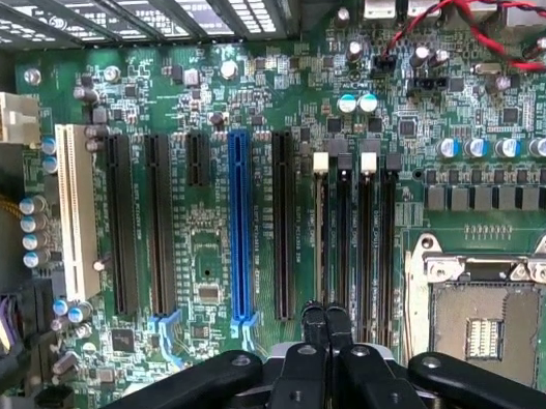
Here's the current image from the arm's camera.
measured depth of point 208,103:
197mm
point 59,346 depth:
223mm
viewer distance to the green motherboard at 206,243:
206mm
